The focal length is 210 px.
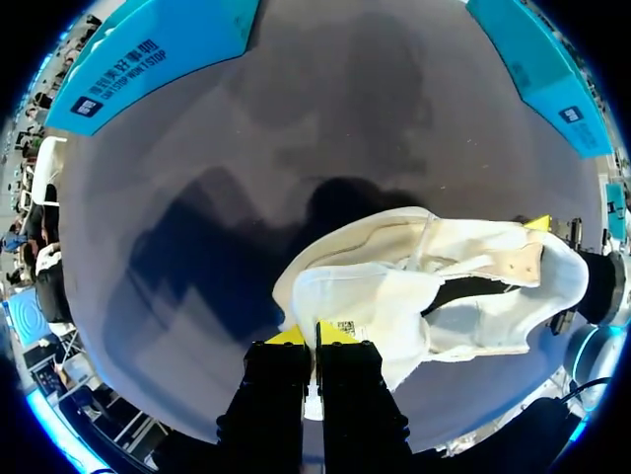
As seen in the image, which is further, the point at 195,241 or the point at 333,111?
the point at 195,241

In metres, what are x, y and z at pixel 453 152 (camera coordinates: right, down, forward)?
(0.139, -0.089, 0.161)

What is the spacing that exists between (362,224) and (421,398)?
250 mm

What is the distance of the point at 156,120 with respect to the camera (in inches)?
6.79

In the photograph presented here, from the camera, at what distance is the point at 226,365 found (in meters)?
0.199

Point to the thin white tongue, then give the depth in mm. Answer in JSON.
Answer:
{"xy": [345, 295], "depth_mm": 109}

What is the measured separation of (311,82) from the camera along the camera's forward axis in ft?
0.529

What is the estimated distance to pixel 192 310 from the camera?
0.634 ft

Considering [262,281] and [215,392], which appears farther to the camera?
[215,392]

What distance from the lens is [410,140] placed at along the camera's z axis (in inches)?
6.41

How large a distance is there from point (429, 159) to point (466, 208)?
0.063m

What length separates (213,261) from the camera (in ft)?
0.607

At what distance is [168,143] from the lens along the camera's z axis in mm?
175

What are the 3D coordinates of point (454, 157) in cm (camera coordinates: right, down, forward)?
(14.0, -8.4, 16.1)

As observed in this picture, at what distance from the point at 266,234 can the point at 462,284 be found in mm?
178

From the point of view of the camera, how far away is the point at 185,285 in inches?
7.50

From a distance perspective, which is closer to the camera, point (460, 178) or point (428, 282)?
point (428, 282)

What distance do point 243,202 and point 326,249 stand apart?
0.298ft
